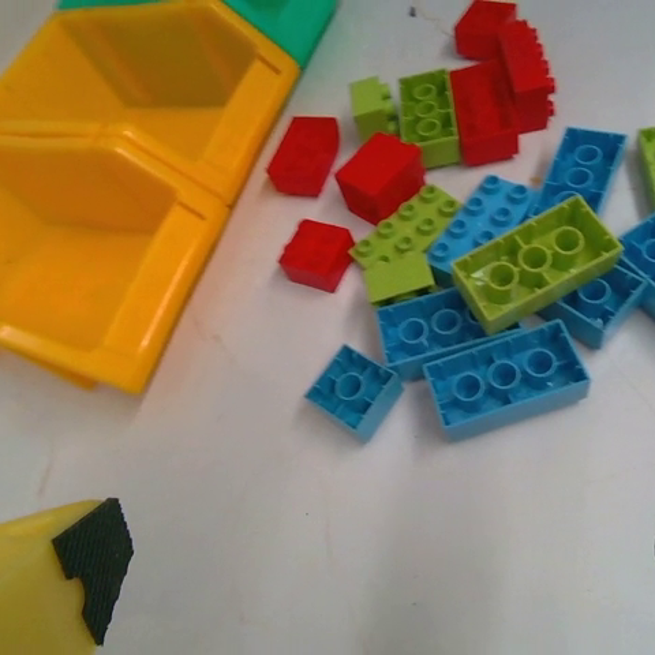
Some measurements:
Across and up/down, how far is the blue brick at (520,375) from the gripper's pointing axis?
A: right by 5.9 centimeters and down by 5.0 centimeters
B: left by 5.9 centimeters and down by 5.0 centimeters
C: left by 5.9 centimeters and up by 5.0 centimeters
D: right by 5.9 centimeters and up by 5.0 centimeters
A
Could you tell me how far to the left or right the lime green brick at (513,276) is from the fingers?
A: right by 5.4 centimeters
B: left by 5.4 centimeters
A
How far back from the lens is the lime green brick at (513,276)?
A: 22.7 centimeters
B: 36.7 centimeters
A
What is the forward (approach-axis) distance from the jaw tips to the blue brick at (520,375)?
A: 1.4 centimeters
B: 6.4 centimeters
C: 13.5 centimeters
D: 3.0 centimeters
C
